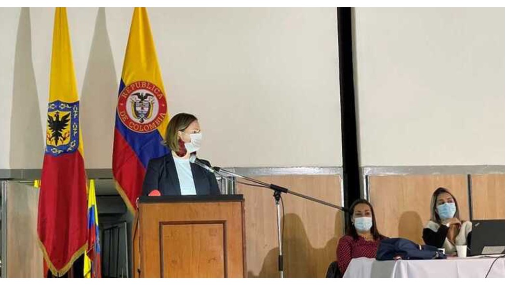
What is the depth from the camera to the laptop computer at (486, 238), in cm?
462.5
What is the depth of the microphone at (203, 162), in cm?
493.6
